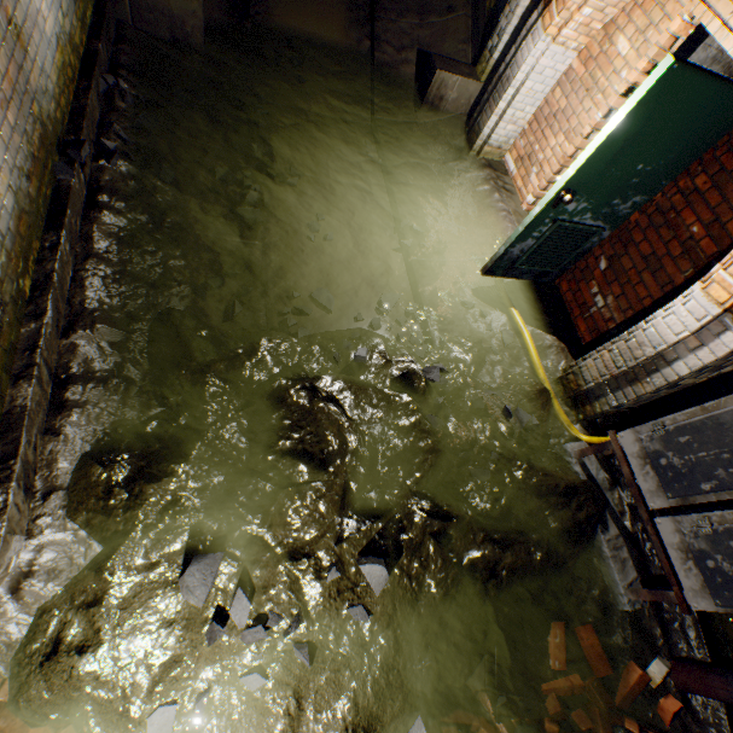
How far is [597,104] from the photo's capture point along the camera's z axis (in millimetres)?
3978

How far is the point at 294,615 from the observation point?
7.54ft

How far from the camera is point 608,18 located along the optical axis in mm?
3777

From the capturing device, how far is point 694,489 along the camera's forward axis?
2550 millimetres

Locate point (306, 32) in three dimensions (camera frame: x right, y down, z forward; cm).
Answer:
(-80, -446, 518)

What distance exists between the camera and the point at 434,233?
470 cm

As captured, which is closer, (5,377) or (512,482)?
(5,377)

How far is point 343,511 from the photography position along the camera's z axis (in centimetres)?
260

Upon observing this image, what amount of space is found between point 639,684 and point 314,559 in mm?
2629

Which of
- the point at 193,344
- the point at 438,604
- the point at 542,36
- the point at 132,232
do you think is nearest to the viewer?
the point at 438,604

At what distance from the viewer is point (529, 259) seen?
3970 millimetres

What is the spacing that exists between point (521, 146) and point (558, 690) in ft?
18.7

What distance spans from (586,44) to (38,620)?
21.2 ft

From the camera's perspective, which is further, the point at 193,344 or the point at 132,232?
the point at 132,232

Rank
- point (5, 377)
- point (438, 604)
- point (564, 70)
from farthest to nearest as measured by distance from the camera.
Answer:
point (564, 70)
point (438, 604)
point (5, 377)

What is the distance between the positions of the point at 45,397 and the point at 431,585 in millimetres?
2717

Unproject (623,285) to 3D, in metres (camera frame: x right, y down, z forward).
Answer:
(2.49, -0.78, 3.73)

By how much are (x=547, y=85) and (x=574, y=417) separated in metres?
3.77

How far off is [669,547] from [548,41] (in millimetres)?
4877

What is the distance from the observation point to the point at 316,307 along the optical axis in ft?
12.7

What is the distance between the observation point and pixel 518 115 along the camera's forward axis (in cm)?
472

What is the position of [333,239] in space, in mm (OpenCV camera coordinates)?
(-363, -1420, 4342)

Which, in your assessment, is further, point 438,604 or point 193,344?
point 193,344
